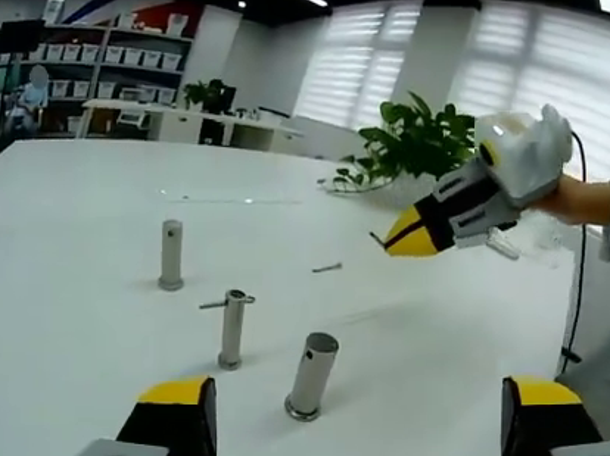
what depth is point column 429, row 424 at About 0.19 m
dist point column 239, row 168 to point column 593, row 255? About 2.31 m
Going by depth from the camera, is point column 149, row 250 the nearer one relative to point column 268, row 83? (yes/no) Yes
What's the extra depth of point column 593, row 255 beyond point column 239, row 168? About 0.64 m
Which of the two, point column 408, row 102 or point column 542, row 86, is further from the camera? Point column 408, row 102
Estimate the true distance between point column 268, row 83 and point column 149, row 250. About 5.26 m
